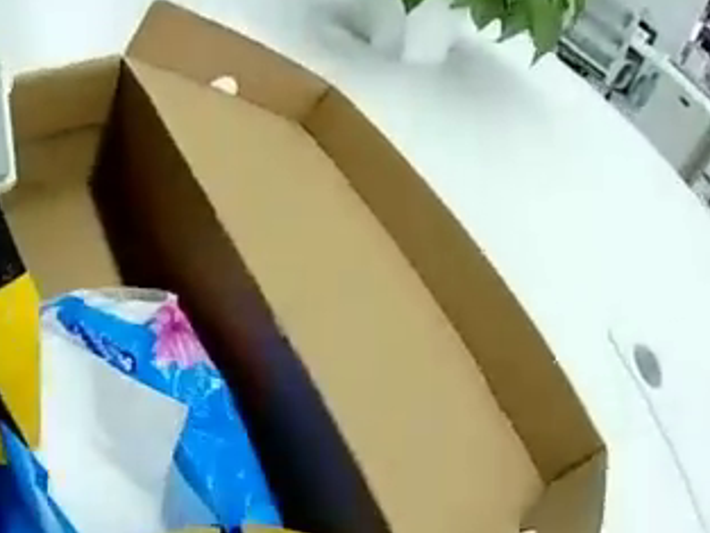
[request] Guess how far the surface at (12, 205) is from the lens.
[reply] The surface at (12, 205) is at a depth of 23.4 cm.
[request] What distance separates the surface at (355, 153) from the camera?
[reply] From where the picture was taken, the surface at (355, 153) is about 32.0 cm away.
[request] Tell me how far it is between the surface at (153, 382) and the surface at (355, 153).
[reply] The distance from the surface at (153, 382) to the surface at (355, 153) is 22.0 cm.
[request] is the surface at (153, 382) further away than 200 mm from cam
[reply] no
